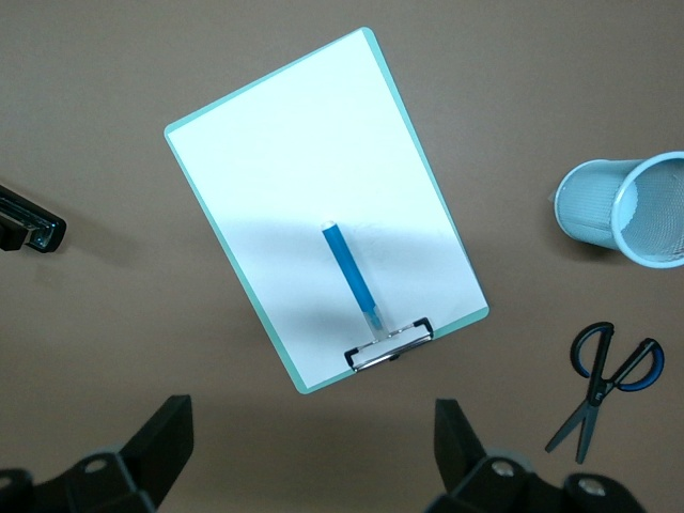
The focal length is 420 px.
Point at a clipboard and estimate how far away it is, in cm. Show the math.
Position in the image: (312, 144)
Opposite edges: (265, 77), (402, 351)
Size in pixels = sqrt((402 - 265)**2 + (351 - 77)**2) = 306 px
True size ~ 30.5 cm
Distance from the camera = focal length * true size / size in pixels = 420 * 30.5 / 306 = 41.9 cm
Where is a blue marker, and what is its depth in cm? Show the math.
Position in the image: (331, 230)
Opposite edges: (326, 222), (384, 338)
Size in pixels = sqrt((384 - 326)**2 + (338 - 222)**2) = 130 px
True size ~ 13.4 cm
Distance from the camera = focal length * true size / size in pixels = 420 * 13.4 / 130 = 43.3 cm
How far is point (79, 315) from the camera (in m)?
0.440
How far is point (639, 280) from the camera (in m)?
0.422
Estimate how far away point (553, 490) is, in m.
0.104
